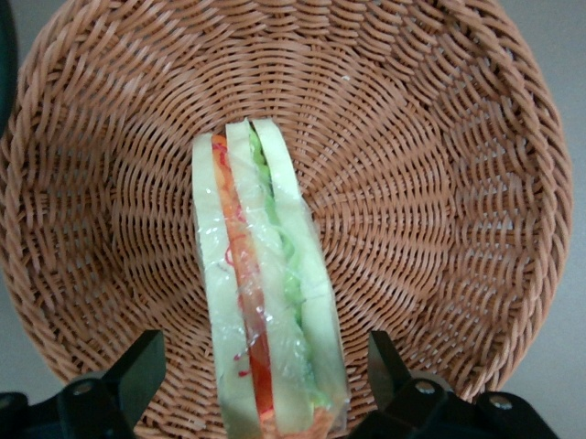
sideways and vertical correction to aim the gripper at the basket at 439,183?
That's 0.100 m to the right and 0.068 m up.

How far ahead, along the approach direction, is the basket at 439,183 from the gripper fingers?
Something like 0.062 m.

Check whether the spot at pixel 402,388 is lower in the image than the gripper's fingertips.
Yes.

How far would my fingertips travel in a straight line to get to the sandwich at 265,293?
approx 0.038 m

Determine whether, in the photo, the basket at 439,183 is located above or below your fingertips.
The basket at 439,183 appears above the fingertips in the photo.

